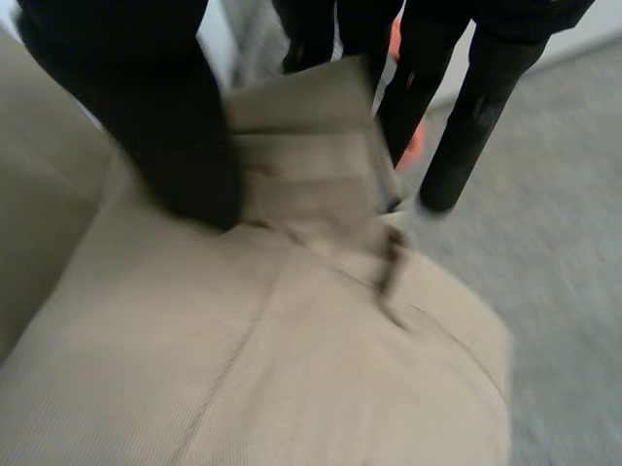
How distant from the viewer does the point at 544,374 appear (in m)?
0.547

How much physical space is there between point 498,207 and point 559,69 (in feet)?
1.110

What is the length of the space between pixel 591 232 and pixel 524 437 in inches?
13.08

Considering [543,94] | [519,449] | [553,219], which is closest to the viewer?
[519,449]

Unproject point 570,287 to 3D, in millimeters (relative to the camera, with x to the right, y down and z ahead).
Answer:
(404, 89, 584)

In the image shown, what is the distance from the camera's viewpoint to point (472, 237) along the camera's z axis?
0.697 metres

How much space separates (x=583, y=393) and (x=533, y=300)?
5.56 inches

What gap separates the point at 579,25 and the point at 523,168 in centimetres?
28.5

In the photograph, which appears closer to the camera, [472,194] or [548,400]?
[548,400]

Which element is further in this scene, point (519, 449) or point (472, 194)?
point (472, 194)

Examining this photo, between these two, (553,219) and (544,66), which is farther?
(544,66)

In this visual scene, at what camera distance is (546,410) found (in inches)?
20.71

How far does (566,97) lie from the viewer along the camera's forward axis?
739 mm

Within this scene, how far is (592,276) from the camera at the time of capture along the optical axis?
1.892 ft

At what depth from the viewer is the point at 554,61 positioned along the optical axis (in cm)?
76.6

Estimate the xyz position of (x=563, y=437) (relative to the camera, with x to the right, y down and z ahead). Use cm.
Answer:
(34.0, 27.7, 50.5)

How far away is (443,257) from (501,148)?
257mm

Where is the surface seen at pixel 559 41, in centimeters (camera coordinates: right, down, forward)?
(48.5, -36.4, 73.1)

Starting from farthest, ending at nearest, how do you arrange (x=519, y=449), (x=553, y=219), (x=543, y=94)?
(x=543, y=94)
(x=553, y=219)
(x=519, y=449)

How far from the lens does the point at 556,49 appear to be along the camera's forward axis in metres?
0.744

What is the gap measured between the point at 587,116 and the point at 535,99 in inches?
4.12

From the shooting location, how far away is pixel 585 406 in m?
0.509

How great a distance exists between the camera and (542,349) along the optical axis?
56.3cm
